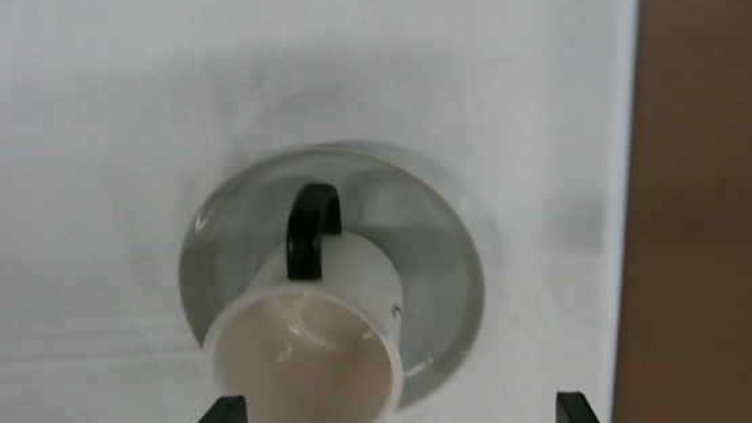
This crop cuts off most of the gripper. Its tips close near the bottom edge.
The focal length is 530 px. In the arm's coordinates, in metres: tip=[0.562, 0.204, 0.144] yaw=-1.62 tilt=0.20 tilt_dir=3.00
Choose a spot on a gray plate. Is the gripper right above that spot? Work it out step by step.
Gray plate: pixel (386, 206)
Going straight down, the gripper lands at: (419, 237)
Offset right in the picture ≈ -0.018 m
Offset up in the picture ≈ 0.018 m
Picture right, in the arm's axes = (cos(yaw), sin(yaw)) = (cos(-1.62), sin(-1.62)) = (-0.049, -0.999)
Picture up, in the arm's axes = (-sin(yaw), cos(yaw)) = (0.999, -0.049)
Move = offset right × picture right + offset up × picture up = -0.018 × (-0.049, -0.999) + 0.018 × (0.999, -0.049) = (0.019, 0.017) m
Goal = tip + move = (0.562, 0.204) + (0.019, 0.017) = (0.581, 0.221) m
Length of the move = √(0.019² + 0.017²) = 0.025 m
Lined up (within 0.02 m)? 0.025 ≥ 0.02, so no
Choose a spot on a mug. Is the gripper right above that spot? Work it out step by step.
Mug: pixel (302, 345)
Going straight down, the gripper lands at: (419, 237)
Offset right in the picture ≈ -0.073 m
Offset up in the picture ≈ -0.070 m
Picture right, in the arm's axes = (cos(yaw), sin(yaw)) = (cos(-1.62), sin(-1.62)) = (-0.049, -0.999)
Picture up, in the arm's axes = (-sin(yaw), cos(yaw)) = (0.999, -0.049)
Move = offset right × picture right + offset up × picture up = -0.073 × (-0.049, -0.999) + (-0.070) × (0.999, -0.049) = (-0.066, 0.076) m
Goal = tip + move = (0.562, 0.204) + (-0.066, 0.076) = (0.496, 0.280) m
Length of the move = √((-0.066)² + 0.076²) = 0.101 m
Lined up (within 0.02 m)? 0.101 ≥ 0.02, so no
